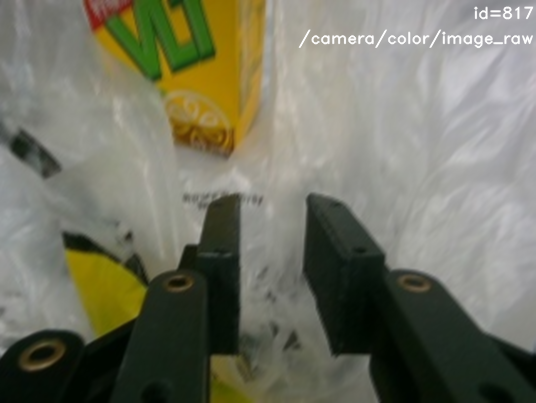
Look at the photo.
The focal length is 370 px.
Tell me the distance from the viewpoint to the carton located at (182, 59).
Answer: Approximately 142 mm.
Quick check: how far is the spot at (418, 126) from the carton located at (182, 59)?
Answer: Roughly 122 mm.
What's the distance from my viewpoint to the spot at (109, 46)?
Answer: Depth: 145 mm.
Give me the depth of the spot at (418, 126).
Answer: The depth is 191 mm.
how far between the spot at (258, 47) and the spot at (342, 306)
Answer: Straight line: 127 mm.
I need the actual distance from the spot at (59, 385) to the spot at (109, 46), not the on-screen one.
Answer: Best guess: 137 mm.
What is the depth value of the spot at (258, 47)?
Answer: I'd say 162 mm.
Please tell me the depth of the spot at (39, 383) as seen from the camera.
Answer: About 48 mm.
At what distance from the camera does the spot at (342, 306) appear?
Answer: Roughly 75 mm from the viewpoint.
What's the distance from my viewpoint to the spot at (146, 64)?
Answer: I'd say 148 mm.
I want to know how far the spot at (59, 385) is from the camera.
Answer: Approximately 48 mm.
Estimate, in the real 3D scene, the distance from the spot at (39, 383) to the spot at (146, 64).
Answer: That's roughly 130 mm.
